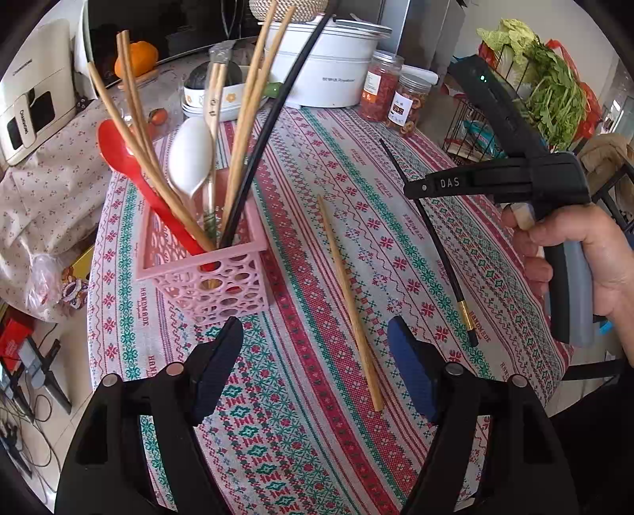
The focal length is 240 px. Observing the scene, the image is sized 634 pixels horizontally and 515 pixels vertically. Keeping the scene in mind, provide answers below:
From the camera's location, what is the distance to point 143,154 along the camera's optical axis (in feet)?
0.377

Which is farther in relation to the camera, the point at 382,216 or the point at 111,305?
the point at 382,216

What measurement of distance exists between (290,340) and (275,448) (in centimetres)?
9.4

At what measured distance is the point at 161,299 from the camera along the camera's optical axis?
199mm

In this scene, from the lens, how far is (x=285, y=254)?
242mm

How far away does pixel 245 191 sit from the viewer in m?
0.137

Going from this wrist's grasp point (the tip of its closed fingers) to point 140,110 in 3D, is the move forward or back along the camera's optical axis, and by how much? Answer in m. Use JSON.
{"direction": "back", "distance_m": 0.025}

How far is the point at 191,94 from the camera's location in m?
0.300

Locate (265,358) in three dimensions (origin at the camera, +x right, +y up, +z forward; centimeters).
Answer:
(-4.2, -8.2, 18.6)

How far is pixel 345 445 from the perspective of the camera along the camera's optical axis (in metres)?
0.151

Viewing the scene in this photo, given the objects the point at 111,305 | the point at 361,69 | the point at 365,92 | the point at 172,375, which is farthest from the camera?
the point at 365,92

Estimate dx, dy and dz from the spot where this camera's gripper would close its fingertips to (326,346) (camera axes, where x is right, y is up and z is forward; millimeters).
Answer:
(9, -39, 66)

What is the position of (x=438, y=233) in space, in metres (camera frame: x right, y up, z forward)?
(0.153, 0.032, 0.281)

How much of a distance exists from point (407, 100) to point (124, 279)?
19.26 inches

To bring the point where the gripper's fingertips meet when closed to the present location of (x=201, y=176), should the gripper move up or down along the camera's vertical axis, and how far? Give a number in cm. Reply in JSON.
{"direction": "up", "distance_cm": 8.8}

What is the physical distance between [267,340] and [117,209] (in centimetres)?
26.9

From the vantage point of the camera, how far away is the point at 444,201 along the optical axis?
0.316 m

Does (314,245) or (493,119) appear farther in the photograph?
(314,245)

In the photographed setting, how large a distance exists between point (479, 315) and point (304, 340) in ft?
0.628

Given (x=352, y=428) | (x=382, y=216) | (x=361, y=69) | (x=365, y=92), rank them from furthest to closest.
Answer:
(x=365, y=92)
(x=361, y=69)
(x=382, y=216)
(x=352, y=428)

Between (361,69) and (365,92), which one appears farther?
(365,92)

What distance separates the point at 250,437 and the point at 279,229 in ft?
0.664

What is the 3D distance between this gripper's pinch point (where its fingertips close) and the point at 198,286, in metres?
0.077

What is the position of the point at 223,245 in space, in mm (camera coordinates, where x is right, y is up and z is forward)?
(-63, 9, 156)

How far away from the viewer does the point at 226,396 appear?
164 millimetres

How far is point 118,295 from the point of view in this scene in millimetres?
192

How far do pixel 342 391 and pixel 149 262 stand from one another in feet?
0.553
